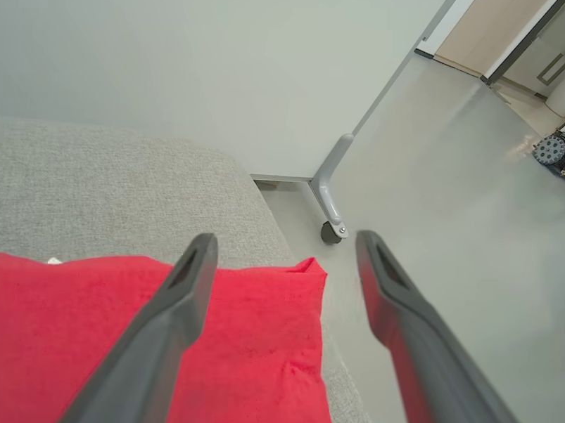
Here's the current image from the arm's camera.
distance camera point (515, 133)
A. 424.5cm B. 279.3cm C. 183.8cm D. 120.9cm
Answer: B.
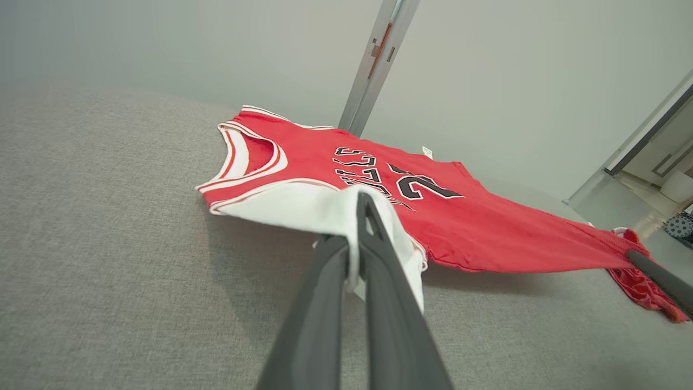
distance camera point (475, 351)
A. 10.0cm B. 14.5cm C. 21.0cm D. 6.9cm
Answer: C.
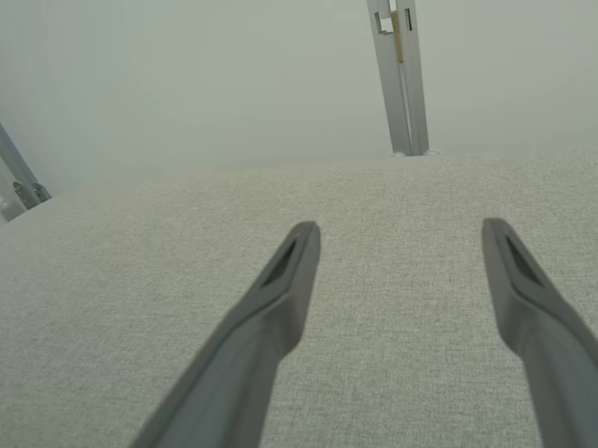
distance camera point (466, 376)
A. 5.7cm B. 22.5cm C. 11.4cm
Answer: B.
